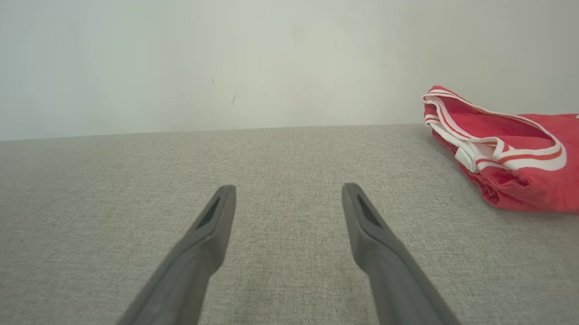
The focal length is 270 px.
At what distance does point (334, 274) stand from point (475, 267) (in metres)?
0.080

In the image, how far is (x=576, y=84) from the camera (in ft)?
1.453

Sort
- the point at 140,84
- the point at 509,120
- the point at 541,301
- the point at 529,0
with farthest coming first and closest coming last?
the point at 140,84 → the point at 529,0 → the point at 509,120 → the point at 541,301

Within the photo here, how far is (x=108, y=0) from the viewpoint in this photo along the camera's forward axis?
465 mm

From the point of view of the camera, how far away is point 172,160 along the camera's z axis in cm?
26.7

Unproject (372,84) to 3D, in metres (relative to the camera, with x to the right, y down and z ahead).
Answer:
(0.149, -0.139, 0.482)

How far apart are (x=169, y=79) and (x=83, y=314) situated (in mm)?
466

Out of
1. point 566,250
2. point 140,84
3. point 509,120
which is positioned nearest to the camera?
point 566,250

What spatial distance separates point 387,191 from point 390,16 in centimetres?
35.8

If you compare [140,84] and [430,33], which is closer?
[430,33]

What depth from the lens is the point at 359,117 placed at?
50.8cm

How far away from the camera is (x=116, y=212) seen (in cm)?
19.6

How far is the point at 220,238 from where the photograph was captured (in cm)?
8.5

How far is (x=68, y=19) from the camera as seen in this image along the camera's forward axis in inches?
19.01

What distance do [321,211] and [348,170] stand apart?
0.062 m

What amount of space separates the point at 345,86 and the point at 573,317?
0.434m

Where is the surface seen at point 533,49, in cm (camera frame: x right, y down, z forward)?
(40.6, -19.1, 43.0)

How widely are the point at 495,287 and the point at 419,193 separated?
0.267 feet

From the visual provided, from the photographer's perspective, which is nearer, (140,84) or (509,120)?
(509,120)

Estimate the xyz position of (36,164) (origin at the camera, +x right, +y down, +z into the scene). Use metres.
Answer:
(-0.263, 0.002, 0.277)

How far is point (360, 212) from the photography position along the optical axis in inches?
3.53

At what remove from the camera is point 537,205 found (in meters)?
0.161

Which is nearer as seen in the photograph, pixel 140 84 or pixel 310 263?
pixel 310 263
